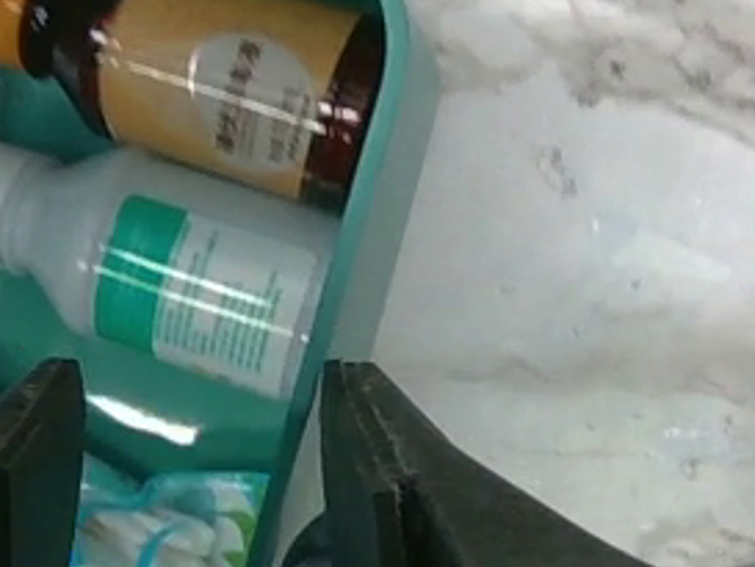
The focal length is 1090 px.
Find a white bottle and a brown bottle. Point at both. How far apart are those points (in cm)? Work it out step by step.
White bottle: pixel (170, 261), depth ≈ 23.1 cm
Brown bottle: pixel (236, 76), depth ≈ 22.1 cm
Gap across the image ≈ 4.0 cm
Depth gap = 23.1 − 22.1 = 1.0 cm
Straight-line distance = √(gap across the image² + depth gap²) = √(4.0² + 1.0²) = 4.1 cm
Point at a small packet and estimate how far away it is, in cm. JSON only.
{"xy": [164, 546], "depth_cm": 26.1}
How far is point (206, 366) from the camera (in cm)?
23.8
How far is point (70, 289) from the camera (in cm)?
24.2
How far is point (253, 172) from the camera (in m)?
0.231
